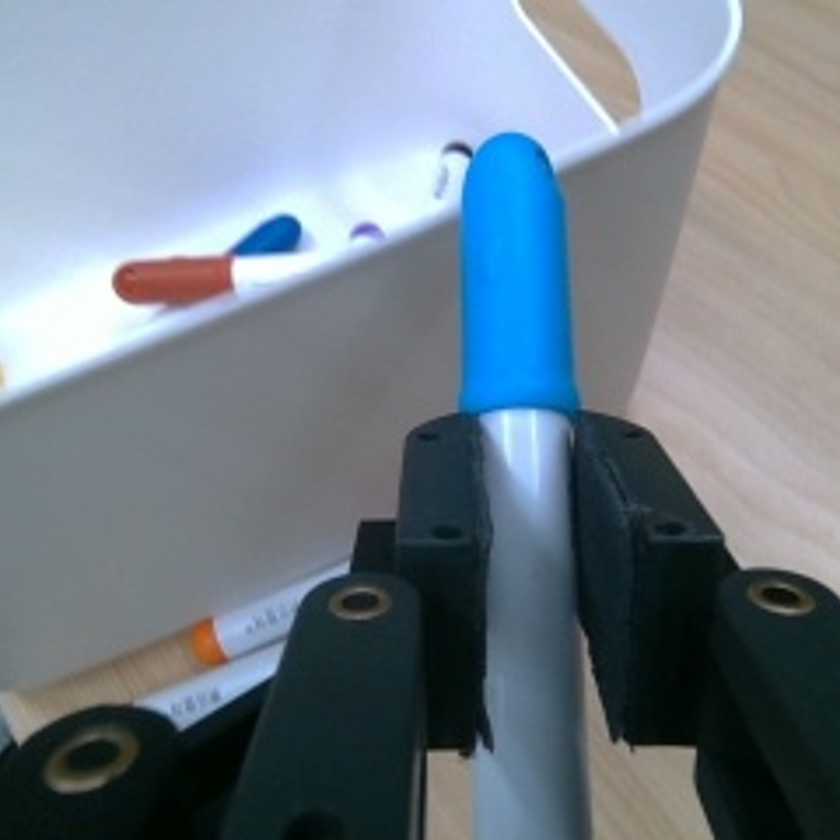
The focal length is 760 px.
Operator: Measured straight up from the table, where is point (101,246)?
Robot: 1.9 centimetres
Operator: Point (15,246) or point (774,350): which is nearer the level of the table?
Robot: point (774,350)
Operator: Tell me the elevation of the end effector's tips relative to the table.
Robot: 14.0 centimetres
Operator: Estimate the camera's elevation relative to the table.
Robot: 24.3 centimetres
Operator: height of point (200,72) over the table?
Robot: 6.8 centimetres
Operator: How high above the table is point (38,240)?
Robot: 3.2 centimetres
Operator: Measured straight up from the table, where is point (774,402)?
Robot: 0.0 centimetres
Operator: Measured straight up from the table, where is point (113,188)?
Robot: 3.9 centimetres
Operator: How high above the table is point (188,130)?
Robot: 5.0 centimetres
